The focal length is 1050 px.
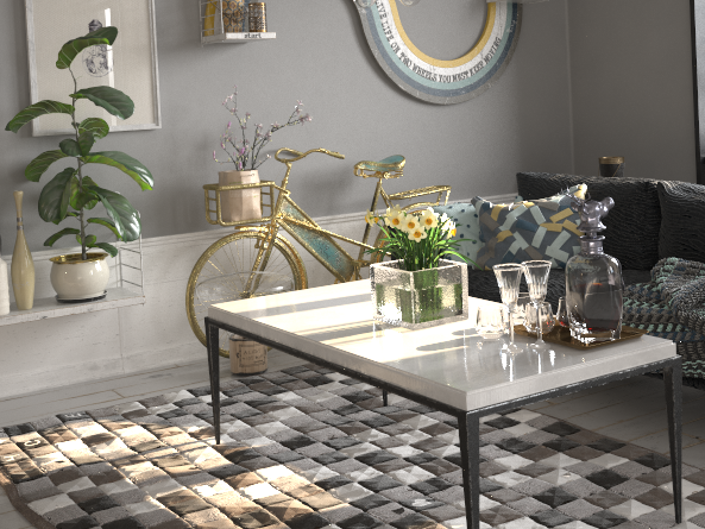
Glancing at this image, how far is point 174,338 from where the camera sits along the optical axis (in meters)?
5.01

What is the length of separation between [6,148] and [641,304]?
2681 millimetres

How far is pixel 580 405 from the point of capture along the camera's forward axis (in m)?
4.02

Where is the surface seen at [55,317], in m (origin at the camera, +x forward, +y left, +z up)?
(4.70, 1.29, -0.23)

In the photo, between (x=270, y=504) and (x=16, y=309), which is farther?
(x=16, y=309)

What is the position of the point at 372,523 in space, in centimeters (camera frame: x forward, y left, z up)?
(302, -6, -71)

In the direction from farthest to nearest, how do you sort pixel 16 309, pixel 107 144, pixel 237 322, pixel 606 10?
pixel 606 10, pixel 107 144, pixel 16 309, pixel 237 322

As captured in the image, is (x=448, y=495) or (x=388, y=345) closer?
(x=388, y=345)

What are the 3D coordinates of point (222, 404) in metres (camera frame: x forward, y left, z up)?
(4.24, 0.51, -0.54)

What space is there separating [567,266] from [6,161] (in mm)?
2666

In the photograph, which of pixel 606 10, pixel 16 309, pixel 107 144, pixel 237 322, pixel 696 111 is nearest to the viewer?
pixel 237 322

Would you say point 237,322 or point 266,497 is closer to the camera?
point 266,497

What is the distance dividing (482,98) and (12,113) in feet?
8.42

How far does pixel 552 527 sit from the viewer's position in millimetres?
2945

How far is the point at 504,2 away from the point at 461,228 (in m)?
1.67

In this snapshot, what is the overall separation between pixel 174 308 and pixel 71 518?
188 cm

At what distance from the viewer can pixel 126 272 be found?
4.84m

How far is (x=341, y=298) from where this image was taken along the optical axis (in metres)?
3.65

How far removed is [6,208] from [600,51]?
335cm

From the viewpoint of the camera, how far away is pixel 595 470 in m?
3.32

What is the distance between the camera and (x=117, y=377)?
4.81m

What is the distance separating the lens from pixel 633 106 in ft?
18.9

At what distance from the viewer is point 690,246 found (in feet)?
13.4
